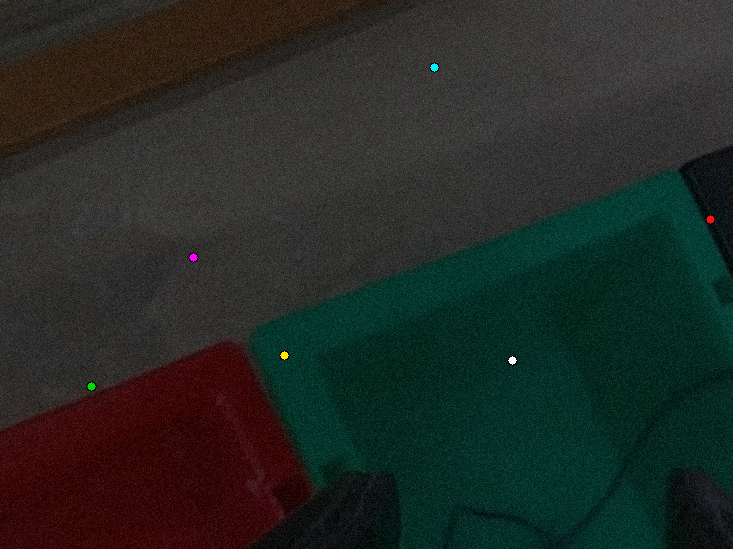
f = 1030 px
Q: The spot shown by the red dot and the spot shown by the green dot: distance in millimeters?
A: 169 millimetres
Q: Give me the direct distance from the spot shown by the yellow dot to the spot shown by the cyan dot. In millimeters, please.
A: 155 millimetres
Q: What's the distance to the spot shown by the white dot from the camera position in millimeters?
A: 314 millimetres
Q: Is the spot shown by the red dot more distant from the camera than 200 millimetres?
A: yes
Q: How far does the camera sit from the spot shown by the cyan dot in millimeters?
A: 343 millimetres
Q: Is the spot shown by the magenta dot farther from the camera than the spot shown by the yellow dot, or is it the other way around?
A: the spot shown by the magenta dot
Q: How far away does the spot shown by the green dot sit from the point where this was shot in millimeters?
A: 287 millimetres
